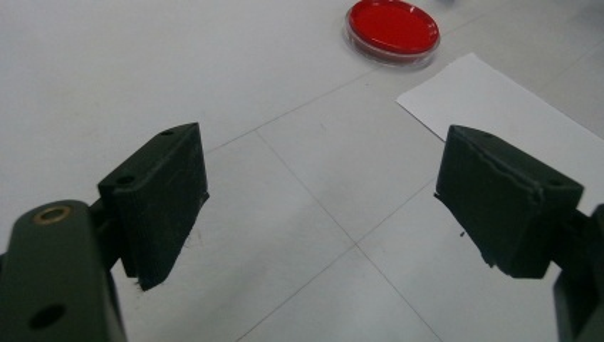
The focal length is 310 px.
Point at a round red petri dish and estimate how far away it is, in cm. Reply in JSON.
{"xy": [393, 33], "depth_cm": 24.5}
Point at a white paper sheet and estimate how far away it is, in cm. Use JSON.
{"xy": [470, 97], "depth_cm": 23.3}
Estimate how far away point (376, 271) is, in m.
0.150
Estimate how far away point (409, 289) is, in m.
0.147
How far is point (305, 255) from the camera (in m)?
0.150
